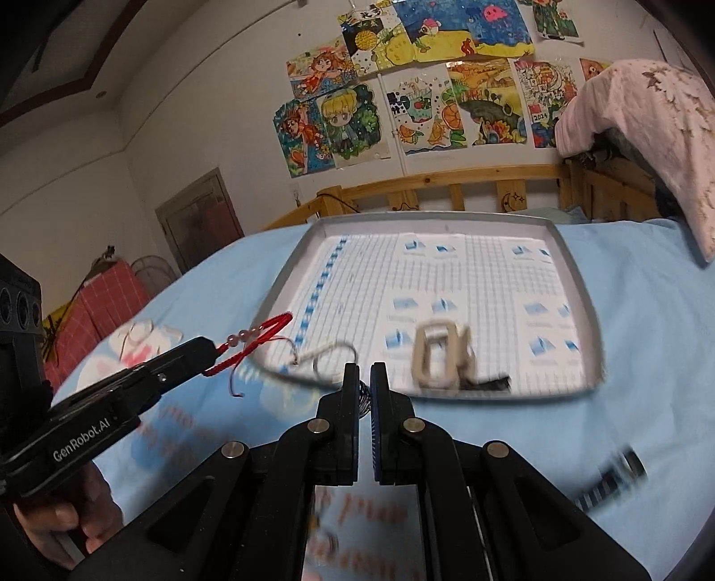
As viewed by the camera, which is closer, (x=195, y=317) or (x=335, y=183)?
(x=195, y=317)

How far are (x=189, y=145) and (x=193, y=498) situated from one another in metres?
1.942

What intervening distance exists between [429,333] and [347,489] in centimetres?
15.4

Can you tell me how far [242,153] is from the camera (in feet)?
4.060

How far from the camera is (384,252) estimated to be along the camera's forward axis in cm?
36.8

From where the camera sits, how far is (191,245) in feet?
5.966

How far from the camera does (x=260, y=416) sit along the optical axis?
0.762ft

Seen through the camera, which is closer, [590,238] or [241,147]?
[590,238]

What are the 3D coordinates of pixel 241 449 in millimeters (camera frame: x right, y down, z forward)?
(-33, 41, 64)

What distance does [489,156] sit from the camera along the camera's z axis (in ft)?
2.923

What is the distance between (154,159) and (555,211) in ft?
8.276

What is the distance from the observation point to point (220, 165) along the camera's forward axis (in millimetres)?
1321

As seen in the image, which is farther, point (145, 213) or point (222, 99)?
point (145, 213)

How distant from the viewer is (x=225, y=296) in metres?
0.377

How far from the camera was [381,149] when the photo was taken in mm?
1031

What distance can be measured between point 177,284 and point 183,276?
0.026 meters

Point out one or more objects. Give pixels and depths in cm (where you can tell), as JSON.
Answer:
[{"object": "grey tray", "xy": [581, 286], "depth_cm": 22.5}, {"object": "light blue bedsheet", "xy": [648, 358]}, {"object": "wooden bed rail", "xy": [447, 183], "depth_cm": 98.3}, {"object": "bracelet", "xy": [255, 335]}]

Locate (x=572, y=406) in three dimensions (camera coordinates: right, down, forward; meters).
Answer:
(0.182, 0.089, 0.170)
